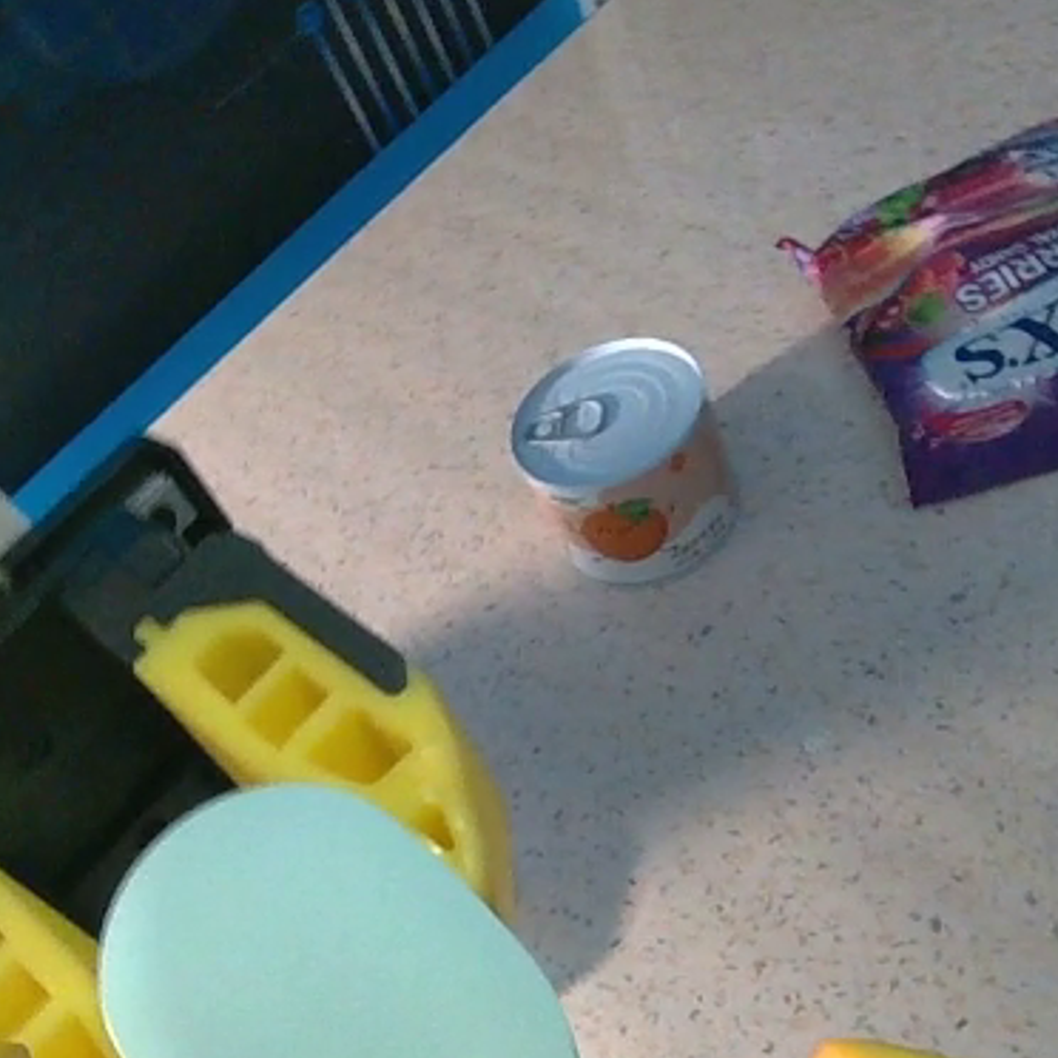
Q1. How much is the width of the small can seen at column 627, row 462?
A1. Around 6.9 cm across.

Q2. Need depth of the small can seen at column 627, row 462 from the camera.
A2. 39.7 cm or so.

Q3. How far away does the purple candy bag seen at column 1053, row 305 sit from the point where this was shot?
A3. Around 38.3 cm.

